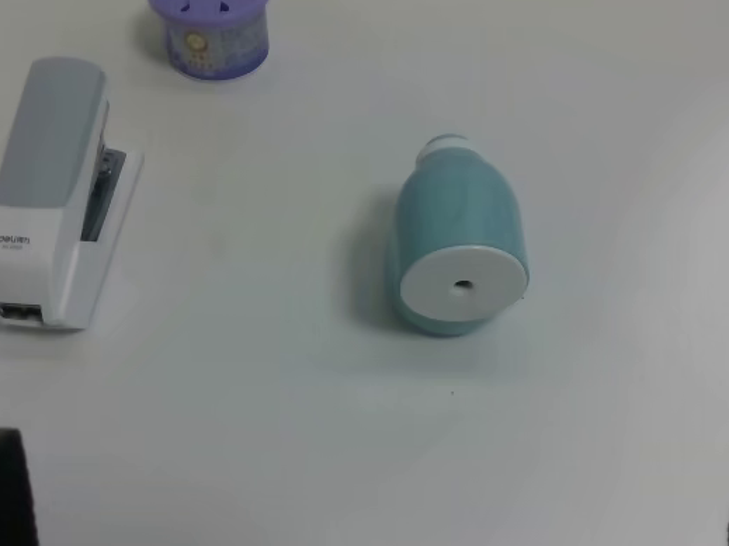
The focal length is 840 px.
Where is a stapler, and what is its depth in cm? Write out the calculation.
Location: (65, 185)
Endpoints: (27, 326), (98, 66)
Apparent span = √((98 − 27)² + (326 − 66)²) = 270 px
True span ≈ 13.4 cm
Distance from the camera = focal length × true span / apparent span = 840 × 13.4 / 270 = 41.7 cm
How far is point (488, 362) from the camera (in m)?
0.425
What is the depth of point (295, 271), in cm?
45.7
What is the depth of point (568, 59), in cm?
56.5
